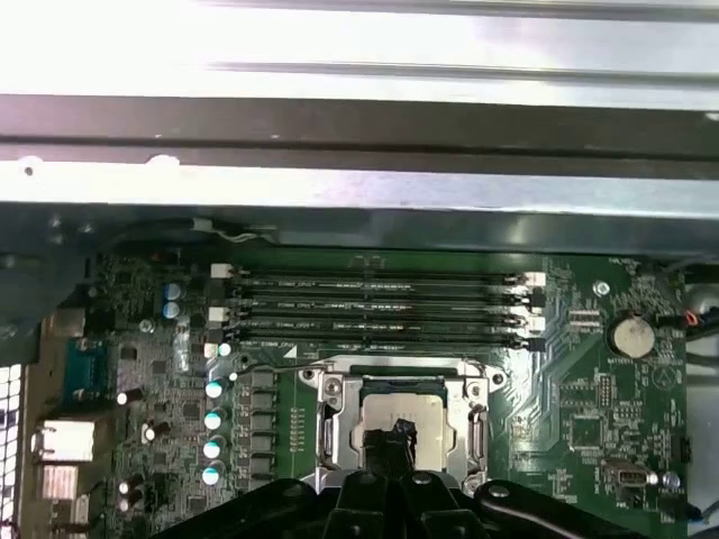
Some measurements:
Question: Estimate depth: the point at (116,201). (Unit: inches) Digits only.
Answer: 3.0

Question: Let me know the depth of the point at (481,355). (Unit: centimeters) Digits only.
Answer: 22.5

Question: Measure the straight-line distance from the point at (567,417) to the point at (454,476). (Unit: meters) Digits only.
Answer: 0.066

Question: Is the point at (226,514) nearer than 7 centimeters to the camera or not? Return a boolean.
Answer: False

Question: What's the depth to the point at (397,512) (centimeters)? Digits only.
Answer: 11.1

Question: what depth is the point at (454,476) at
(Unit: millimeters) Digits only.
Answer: 214

